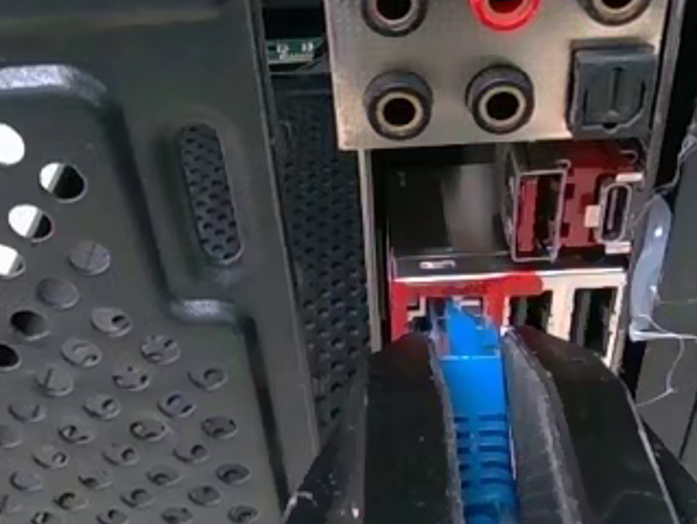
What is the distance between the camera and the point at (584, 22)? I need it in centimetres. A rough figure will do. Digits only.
10
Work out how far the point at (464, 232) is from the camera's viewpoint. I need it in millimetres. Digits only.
123
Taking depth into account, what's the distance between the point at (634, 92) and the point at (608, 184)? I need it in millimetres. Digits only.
13
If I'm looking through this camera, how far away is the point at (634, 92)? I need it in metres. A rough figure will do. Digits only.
0.10
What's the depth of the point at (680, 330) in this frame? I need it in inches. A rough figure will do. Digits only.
5
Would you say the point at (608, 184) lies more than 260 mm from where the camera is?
Nope
